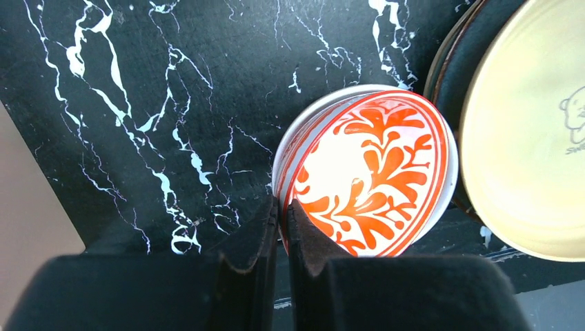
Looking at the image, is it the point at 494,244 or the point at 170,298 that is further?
the point at 494,244

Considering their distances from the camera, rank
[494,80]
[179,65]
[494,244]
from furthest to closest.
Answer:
1. [494,244]
2. [179,65]
3. [494,80]

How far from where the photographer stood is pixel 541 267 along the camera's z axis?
0.295 m

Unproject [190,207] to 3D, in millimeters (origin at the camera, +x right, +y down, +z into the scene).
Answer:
(-84, 34, 258)

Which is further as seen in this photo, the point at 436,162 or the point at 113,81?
the point at 113,81

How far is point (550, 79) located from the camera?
189mm

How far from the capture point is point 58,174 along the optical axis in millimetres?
244

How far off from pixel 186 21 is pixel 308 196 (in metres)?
0.148

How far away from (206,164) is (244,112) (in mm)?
54

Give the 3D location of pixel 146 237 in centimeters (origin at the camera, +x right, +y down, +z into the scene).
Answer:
(-12.7, 6.2, 26.7)

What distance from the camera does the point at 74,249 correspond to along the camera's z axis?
255mm

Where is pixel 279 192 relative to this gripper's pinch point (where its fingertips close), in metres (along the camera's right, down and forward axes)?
(-0.001, -0.006, -0.007)

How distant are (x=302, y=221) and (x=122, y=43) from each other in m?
0.194

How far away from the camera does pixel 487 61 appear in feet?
0.532

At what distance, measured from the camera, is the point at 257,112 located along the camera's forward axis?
9.11 inches

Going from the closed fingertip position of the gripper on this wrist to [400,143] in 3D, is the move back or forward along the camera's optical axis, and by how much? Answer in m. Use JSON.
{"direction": "forward", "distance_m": 0.041}

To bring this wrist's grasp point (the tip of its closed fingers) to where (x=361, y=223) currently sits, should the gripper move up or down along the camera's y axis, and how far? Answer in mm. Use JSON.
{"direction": "down", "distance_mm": 20}

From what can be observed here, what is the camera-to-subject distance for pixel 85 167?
24.2cm

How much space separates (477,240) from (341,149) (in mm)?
189

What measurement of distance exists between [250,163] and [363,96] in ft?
0.406

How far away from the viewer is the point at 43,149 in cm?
23.6

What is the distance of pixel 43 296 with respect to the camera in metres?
0.031

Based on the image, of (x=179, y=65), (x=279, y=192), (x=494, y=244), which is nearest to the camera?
(x=279, y=192)

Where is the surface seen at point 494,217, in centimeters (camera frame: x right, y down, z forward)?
(14.5, 3.4, 20.5)

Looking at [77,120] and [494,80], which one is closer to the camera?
[494,80]

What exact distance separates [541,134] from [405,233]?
11.8 cm

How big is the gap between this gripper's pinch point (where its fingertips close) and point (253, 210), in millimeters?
117
